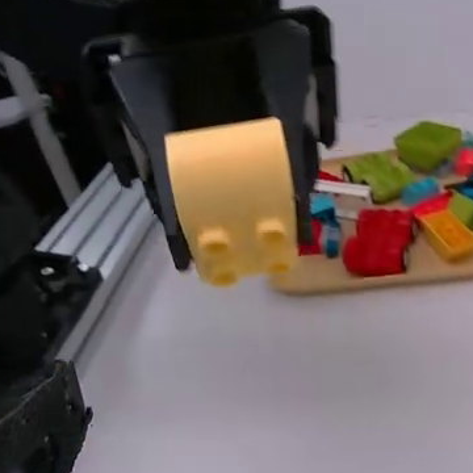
pre-approach end effector alignment for the block: 0.020 m left and 0.016 m up
forward reach from the gripper tips to the block: 0.051 m
